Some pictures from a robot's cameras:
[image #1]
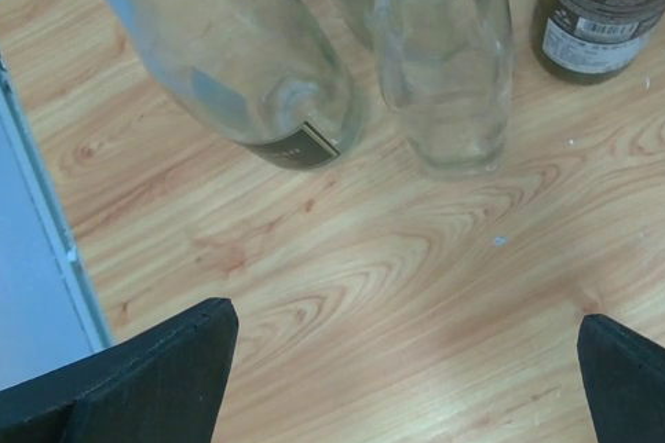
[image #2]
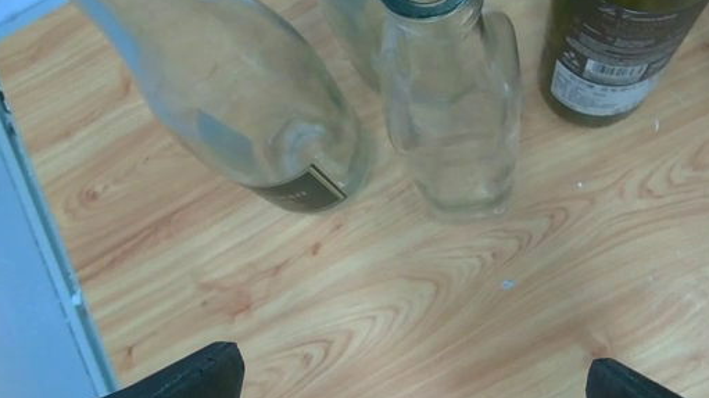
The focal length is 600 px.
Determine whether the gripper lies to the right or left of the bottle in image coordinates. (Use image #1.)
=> right
